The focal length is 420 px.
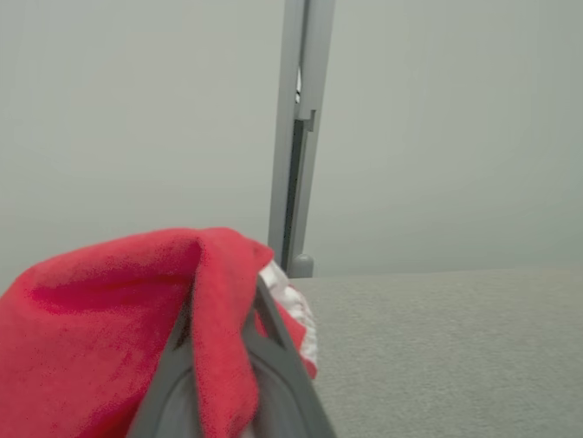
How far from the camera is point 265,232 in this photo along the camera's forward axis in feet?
2.54

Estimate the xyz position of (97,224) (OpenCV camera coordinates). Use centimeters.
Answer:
(-32.7, 0.8, 68.7)

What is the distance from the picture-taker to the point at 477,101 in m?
0.78

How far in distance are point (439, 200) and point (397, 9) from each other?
1.121ft

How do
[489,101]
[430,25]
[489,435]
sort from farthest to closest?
1. [489,101]
2. [430,25]
3. [489,435]

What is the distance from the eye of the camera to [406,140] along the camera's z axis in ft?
2.53

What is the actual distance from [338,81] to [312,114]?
0.06 meters

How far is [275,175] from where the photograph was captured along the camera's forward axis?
0.75m

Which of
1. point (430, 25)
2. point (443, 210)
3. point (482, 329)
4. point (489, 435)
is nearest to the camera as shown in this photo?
point (489, 435)

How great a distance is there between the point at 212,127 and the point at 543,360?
53.0cm

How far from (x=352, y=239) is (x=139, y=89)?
0.46m

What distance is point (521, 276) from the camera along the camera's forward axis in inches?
21.28

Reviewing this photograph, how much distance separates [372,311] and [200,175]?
0.40m

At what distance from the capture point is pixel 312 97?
0.71m

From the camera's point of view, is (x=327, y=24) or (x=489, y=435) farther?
(x=327, y=24)

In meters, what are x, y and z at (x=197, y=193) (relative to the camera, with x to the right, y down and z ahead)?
(-0.161, -0.042, 0.717)

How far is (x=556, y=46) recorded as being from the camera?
2.536 feet

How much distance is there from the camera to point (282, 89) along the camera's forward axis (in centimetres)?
69.3

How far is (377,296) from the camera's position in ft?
1.48

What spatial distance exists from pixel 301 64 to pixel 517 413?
56.0cm

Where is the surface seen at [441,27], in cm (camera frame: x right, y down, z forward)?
(23.1, -29.7, 71.2)

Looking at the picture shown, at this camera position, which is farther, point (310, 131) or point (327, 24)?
point (310, 131)

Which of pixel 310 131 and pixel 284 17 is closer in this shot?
pixel 284 17
